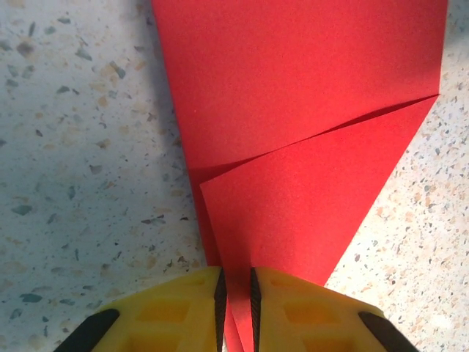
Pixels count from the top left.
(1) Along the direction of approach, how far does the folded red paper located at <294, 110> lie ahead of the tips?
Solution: It's 2.4 cm.
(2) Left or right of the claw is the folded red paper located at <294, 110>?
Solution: Hmm, right.
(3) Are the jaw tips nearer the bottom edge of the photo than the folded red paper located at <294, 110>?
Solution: Yes.
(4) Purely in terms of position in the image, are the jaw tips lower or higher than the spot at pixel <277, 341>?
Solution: The jaw tips are higher in the image.
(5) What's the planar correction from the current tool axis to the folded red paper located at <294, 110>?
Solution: The gripper should go 1.8 cm right and 5.0 cm up.
